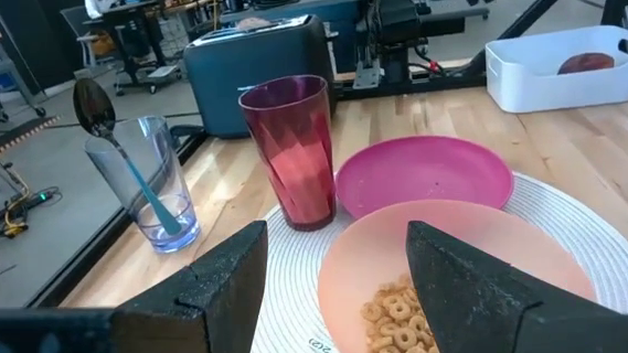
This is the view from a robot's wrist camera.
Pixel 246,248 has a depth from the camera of 8.4 cm.
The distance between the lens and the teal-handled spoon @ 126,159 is 35.6 cm.
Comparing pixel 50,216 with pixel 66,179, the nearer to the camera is pixel 50,216.
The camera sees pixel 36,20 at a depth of 401.4 cm.
